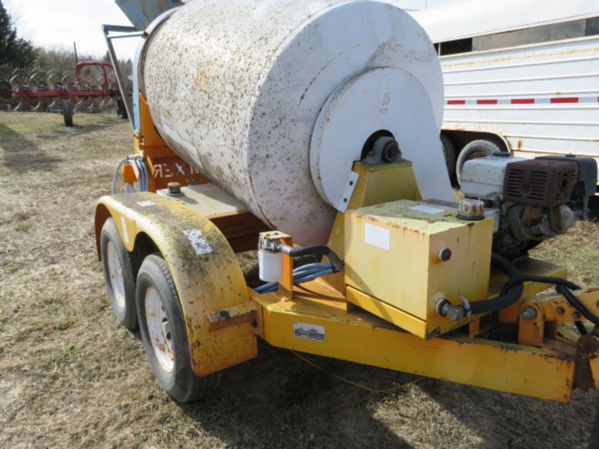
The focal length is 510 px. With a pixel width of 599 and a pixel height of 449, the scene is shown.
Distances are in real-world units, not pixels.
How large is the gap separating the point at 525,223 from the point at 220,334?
1513 mm

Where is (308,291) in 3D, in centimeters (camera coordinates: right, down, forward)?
(5, 34, 258)

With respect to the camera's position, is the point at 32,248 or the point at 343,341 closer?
the point at 343,341

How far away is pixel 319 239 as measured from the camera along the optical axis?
9.25 feet

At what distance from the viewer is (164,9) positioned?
4.24 metres

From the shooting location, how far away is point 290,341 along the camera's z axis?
239cm

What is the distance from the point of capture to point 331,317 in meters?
2.31

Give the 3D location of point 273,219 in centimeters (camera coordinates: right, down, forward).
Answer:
(-14, -2, 263)

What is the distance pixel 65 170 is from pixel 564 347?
30.8 feet

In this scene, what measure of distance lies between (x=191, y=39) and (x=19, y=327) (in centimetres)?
236

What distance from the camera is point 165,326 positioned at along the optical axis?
279cm

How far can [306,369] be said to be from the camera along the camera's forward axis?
312 cm

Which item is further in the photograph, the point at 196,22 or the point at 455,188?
the point at 455,188

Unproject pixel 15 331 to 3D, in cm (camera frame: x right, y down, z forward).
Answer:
(-199, 75, 357)

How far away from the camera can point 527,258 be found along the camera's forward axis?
2670mm

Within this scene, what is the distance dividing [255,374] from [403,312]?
1370mm

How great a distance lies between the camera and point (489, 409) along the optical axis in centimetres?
273

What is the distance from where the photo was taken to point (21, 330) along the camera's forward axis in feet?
11.7

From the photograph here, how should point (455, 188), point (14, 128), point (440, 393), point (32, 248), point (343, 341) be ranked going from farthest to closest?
point (14, 128), point (455, 188), point (32, 248), point (440, 393), point (343, 341)

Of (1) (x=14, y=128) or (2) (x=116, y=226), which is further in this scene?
(1) (x=14, y=128)

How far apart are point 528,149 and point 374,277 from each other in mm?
4950

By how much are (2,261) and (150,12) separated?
8.94ft

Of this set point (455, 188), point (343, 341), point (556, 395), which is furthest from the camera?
point (455, 188)
